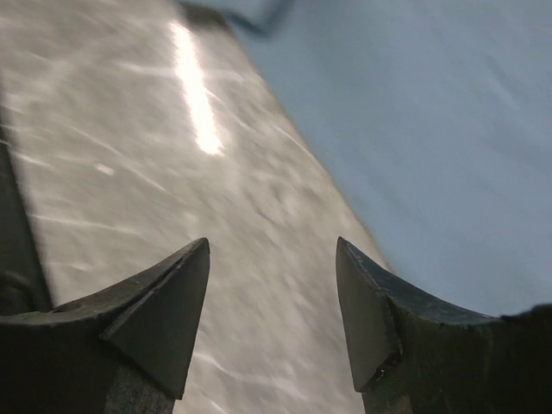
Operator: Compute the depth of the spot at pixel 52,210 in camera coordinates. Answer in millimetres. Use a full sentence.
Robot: Measured from the camera, the spot at pixel 52,210 is 275 mm away.
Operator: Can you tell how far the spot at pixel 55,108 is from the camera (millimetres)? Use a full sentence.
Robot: Relative to the camera, the spot at pixel 55,108 sits at a depth of 272 mm.
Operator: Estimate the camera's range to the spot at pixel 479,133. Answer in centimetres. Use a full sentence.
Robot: Relative to the camera, the spot at pixel 479,133 sits at a depth of 23.3 cm.
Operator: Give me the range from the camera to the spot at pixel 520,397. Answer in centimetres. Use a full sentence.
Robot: Relative to the camera, the spot at pixel 520,397 sits at a depth of 3.8 cm.
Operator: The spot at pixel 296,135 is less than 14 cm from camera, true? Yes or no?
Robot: No
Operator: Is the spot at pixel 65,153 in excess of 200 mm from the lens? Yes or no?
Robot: Yes
